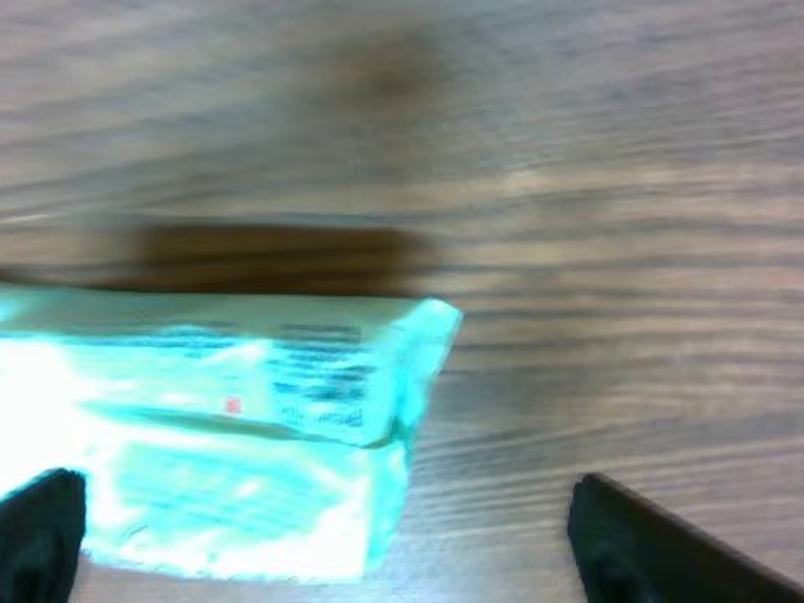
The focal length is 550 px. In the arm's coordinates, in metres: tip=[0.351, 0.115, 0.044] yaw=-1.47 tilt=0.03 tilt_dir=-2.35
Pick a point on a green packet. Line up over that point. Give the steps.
Green packet: pixel (231, 404)
Where the gripper would land: (328, 424)
Gap right in the picture ~ -0.021 m
Gap up in the picture ~ 0.003 m
Picture right, in the arm's axes = (cos(yaw), sin(yaw)) = (cos(-1.47), sin(-1.47)) = (0.101, -0.995)
Picture up, in the arm's axes = (-sin(yaw), cos(yaw)) = (0.995, 0.101)
Move = gap right * picture right + gap up * picture up = -0.021 * (0.101, -0.995) + 0.003 * (0.995, 0.101) = (0.001, 0.021) m
Goal = tip + move = (0.351, 0.115) + (0.001, 0.021) = (0.352, 0.136) m
Length of the move = sqrt(0.001**2 + 0.021**2) = 0.021 m
Lined up to begin with (within 0.02 m)? 0.021 >= 0.02, so no
